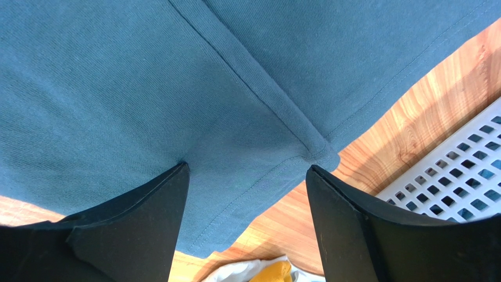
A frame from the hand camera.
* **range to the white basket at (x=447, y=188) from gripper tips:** 16 cm
